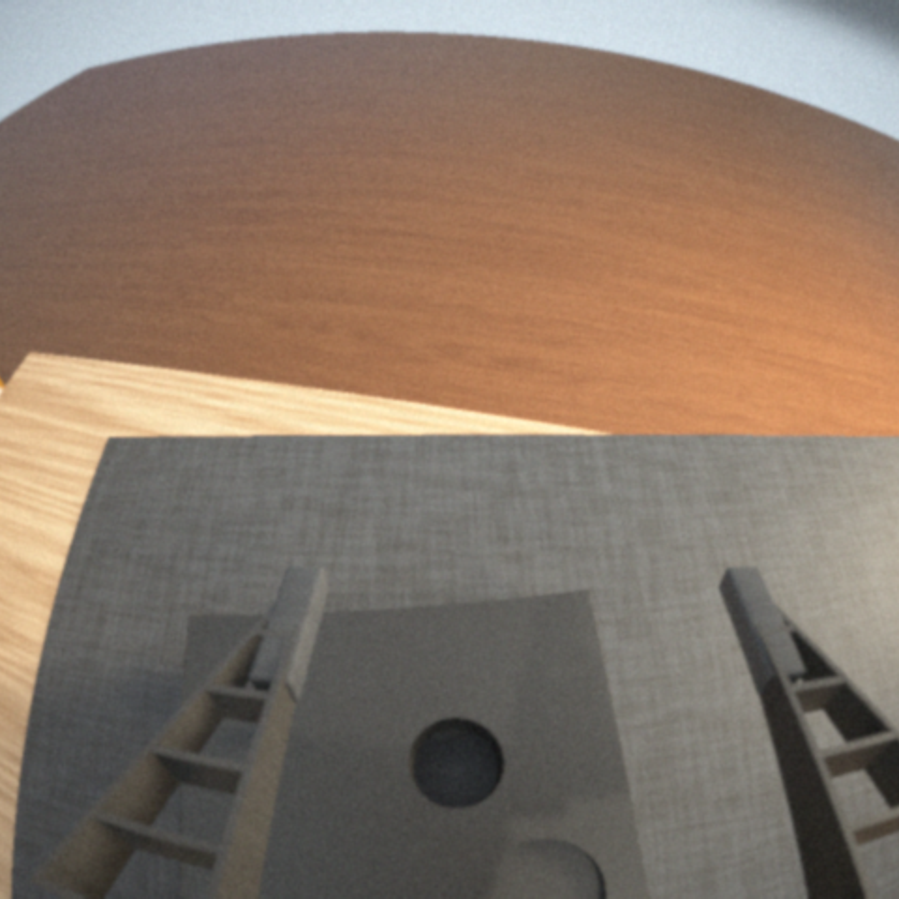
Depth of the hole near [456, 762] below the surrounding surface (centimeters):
3.0 cm
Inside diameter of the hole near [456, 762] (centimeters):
3.2 cm
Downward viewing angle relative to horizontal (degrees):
53 degrees
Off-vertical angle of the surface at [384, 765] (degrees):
90 degrees
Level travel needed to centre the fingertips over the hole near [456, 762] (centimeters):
3.8 cm
